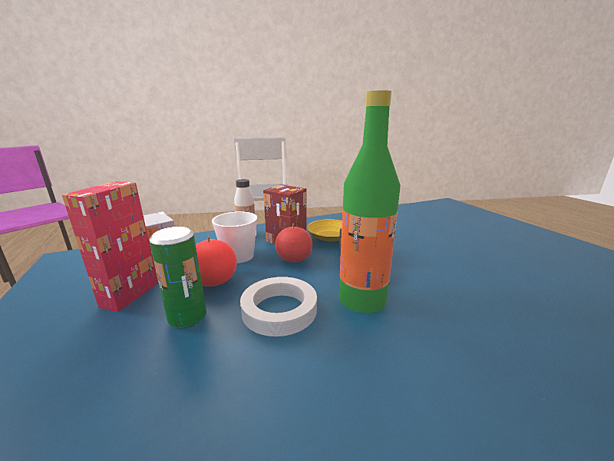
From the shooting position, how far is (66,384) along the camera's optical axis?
32.5 centimetres

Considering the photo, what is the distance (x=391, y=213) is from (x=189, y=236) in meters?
0.263

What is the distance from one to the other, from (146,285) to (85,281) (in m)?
0.131

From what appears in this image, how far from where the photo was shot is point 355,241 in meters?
0.402

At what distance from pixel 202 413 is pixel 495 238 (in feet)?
2.284

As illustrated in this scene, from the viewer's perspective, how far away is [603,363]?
34.9cm

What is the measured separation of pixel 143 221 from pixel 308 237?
0.284m

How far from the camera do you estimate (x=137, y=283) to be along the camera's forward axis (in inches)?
18.53

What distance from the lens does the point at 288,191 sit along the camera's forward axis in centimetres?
61.8

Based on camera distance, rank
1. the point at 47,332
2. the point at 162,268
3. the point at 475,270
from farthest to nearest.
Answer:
the point at 475,270 > the point at 47,332 > the point at 162,268

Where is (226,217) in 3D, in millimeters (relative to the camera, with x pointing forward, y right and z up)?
(610, -168, 28)

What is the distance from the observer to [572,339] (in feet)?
1.266

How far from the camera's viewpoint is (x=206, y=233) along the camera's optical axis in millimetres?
729

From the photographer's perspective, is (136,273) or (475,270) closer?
(136,273)

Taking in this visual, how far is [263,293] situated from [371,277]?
17.1 cm

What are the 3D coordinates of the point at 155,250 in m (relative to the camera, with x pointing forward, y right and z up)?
(0.361, -0.186, -0.024)

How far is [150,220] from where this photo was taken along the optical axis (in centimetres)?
57.8

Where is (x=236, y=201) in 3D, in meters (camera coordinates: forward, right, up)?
(0.666, -0.159, 0.065)

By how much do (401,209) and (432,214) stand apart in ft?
0.294

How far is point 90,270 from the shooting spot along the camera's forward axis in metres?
0.424

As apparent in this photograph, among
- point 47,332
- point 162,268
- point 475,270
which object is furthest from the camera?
point 475,270

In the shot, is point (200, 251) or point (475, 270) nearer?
point (200, 251)
